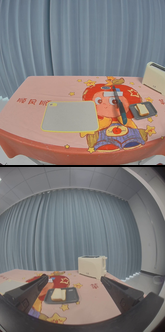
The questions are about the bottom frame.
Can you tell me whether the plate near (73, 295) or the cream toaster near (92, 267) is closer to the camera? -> The plate
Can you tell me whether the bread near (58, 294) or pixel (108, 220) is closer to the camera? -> The bread near (58, 294)
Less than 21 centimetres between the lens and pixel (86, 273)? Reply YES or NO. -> NO
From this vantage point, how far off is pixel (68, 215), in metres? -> About 1.083 metres
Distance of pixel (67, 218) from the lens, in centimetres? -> About 107.7 centimetres
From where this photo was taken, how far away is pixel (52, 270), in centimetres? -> About 100.7 centimetres
